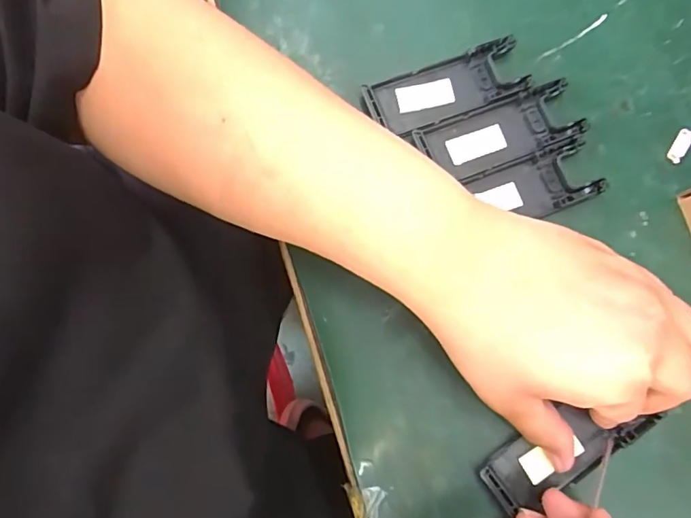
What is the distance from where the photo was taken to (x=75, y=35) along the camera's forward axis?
0.27m

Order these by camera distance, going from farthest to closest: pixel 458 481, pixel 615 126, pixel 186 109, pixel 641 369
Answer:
pixel 615 126
pixel 458 481
pixel 186 109
pixel 641 369

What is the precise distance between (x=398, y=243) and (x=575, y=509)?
158 mm

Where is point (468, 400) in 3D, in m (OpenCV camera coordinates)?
(0.070, 0.081, 0.293)

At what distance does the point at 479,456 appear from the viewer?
0.28 m

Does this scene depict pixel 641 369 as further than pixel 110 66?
No

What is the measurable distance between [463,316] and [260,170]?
0.12 metres

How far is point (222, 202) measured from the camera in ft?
0.91

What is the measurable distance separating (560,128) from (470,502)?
22.5 centimetres

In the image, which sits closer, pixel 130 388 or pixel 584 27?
pixel 130 388

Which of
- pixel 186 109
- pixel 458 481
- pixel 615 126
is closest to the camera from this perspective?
pixel 186 109

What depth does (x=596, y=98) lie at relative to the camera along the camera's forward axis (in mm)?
328

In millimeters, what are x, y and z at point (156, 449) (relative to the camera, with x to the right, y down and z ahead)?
(-100, 101, 271)

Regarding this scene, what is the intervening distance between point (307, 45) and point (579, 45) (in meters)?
0.18

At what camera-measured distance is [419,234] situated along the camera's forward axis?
23.0 centimetres

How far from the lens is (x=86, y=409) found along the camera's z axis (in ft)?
0.84

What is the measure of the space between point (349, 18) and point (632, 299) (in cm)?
24.4

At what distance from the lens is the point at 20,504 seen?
21.2 centimetres

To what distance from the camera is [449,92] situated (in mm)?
324

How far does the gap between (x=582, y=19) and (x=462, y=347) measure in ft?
0.80

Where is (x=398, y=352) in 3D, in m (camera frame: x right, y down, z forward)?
(0.031, 0.055, 0.300)

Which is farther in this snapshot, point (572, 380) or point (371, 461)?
point (371, 461)

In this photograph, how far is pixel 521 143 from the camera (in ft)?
1.04
